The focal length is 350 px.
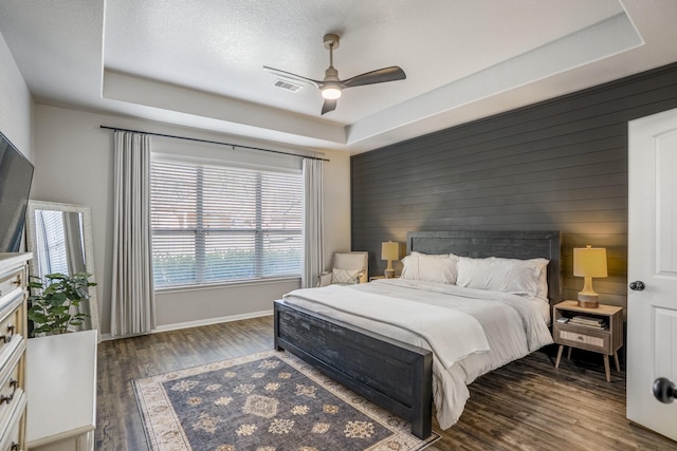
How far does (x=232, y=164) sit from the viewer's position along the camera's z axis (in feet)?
16.7

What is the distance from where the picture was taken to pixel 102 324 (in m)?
4.16

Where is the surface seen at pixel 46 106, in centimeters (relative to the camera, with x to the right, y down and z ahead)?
(-324, -132, 384)

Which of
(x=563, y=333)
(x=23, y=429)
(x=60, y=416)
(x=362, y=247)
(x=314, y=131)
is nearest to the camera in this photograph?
(x=23, y=429)

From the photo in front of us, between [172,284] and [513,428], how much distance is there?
165 inches

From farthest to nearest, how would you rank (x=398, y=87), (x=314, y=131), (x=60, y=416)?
(x=314, y=131) → (x=398, y=87) → (x=60, y=416)

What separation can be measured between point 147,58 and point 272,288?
352 centimetres

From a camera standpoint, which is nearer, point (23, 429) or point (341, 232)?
point (23, 429)

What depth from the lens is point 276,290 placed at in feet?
18.3

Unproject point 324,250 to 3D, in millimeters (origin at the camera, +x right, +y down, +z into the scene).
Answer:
(-247, 438, 5980)

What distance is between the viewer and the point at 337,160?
20.6ft

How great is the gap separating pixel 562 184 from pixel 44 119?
563 centimetres

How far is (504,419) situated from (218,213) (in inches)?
166

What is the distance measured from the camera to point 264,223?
18.1 ft

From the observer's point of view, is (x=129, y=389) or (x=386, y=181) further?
(x=386, y=181)

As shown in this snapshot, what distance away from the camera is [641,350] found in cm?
231

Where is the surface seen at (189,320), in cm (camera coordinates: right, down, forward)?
(-205, 131, 477)

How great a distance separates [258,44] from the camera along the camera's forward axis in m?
3.10

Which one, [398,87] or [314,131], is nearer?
[398,87]

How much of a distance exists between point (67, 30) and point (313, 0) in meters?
1.74

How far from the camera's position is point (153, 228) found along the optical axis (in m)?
4.55

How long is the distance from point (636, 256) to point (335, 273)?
3.95 m

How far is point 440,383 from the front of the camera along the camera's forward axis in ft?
7.20
